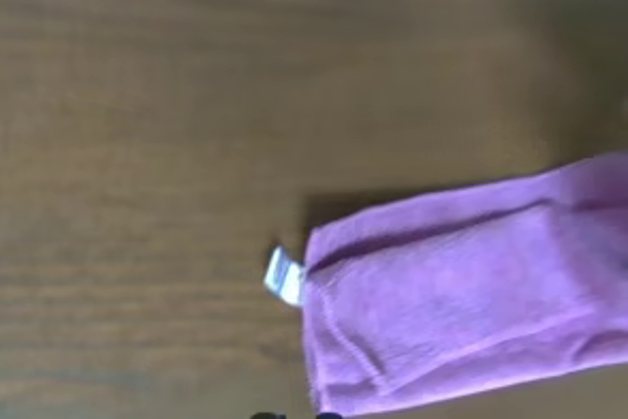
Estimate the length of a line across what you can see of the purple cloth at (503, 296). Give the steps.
Real size: about 12.0 cm
Edge pixels: (484, 187), (518, 381)
Size in the image = sqrt((518 - 484)^2 + (381 - 187)^2) = 197 px
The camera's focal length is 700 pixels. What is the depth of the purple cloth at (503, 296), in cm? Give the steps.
Distance = focal length * real size / size in the image = 700 * 12.0 / 197 = 42.6 cm
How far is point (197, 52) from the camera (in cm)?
41.9
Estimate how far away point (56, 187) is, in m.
0.386
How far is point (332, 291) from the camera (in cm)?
39.9
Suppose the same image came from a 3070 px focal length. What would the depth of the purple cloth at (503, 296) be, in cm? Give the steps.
Distance = focal length * real size / size in the image = 3070 * 12.0 / 197 = 187.0 cm
